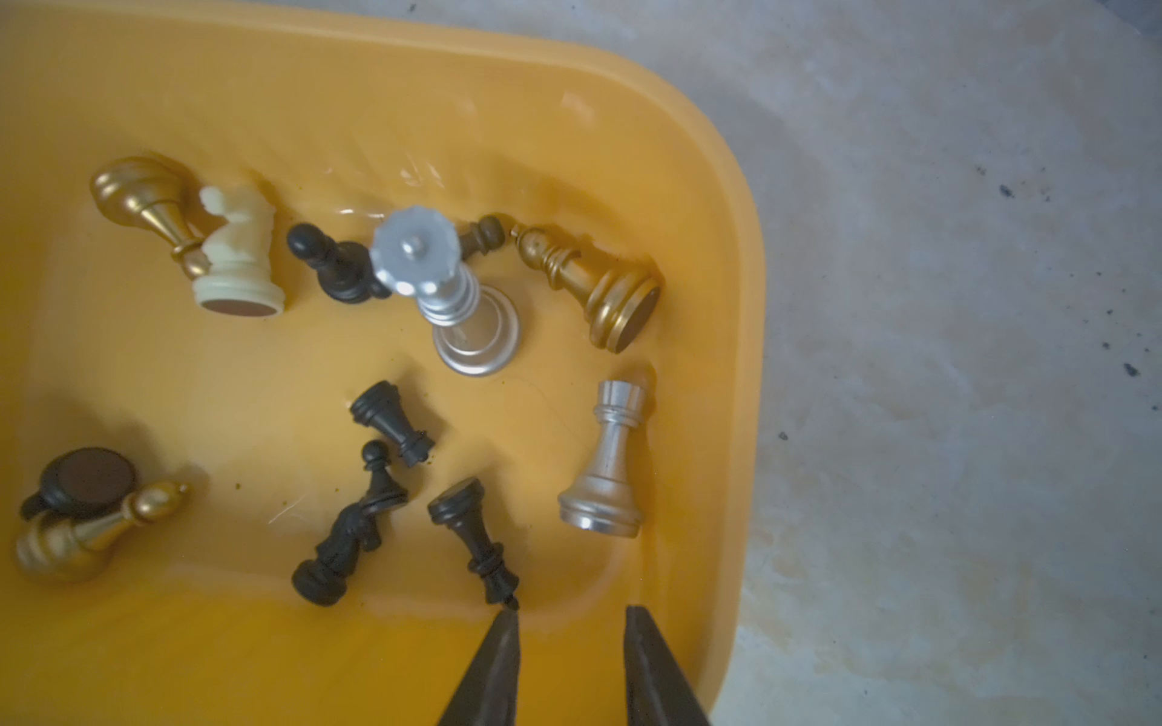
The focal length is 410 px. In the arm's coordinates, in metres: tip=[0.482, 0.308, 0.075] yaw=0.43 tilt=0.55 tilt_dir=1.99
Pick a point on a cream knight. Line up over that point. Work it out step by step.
Cream knight: at (239, 251)
Going straight down, the gripper lands at: (576, 540)
Error right in the image: about -0.115 m
Error up in the image: about 0.094 m
Image right, in the arm's axes = (cos(yaw), sin(yaw)) = (cos(0.43), sin(0.43)) = (0.909, 0.417)
Image up, in the arm's axes = (-sin(yaw), cos(yaw)) = (-0.417, 0.909)
Move = error right * image right + error up * image up = -0.115 * (0.909, 0.417) + 0.094 * (-0.417, 0.909) = (-0.144, 0.037) m
Target = tip + move = (0.482, 0.308) + (-0.144, 0.037) = (0.338, 0.345) m
Distance to move = sqrt((-0.144)^2 + 0.037^2) = 0.149 m
Already lined up (within 0.02 m)? 0.149 >= 0.02, so no
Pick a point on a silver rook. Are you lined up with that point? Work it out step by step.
Silver rook: at (606, 466)
Going straight down, the gripper lands at: (576, 540)
Error right in the image: about 0.010 m
Error up in the image: about 0.027 m
Image right, in the arm's axes = (cos(yaw), sin(yaw)) = (cos(0.43), sin(0.43)) = (0.909, 0.417)
Image up, in the arm's axes = (-sin(yaw), cos(yaw)) = (-0.417, 0.909)
Move = error right * image right + error up * image up = 0.010 * (0.909, 0.417) + 0.027 * (-0.417, 0.909) = (-0.002, 0.029) m
Target = tip + move = (0.482, 0.308) + (-0.002, 0.029) = (0.480, 0.337) m
Distance to move = sqrt((-0.002)^2 + 0.029^2) = 0.029 m
Lined up (within 0.02 m)? 0.029 >= 0.02, so no
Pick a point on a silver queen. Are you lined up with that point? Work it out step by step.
Silver queen: at (439, 277)
Going straight down, the gripper lands at: (576, 540)
Error right in the image: about -0.030 m
Error up in the image: about 0.071 m
Image right, in the arm's axes = (cos(yaw), sin(yaw)) = (cos(0.43), sin(0.43)) = (0.909, 0.417)
Image up, in the arm's axes = (-sin(yaw), cos(yaw)) = (-0.417, 0.909)
Move = error right * image right + error up * image up = -0.030 * (0.909, 0.417) + 0.071 * (-0.417, 0.909) = (-0.057, 0.052) m
Target = tip + move = (0.482, 0.308) + (-0.057, 0.052) = (0.425, 0.360) m
Distance to move = sqrt((-0.057)^2 + 0.052^2) = 0.077 m
Lined up (within 0.02 m)? 0.077 >= 0.02, so no
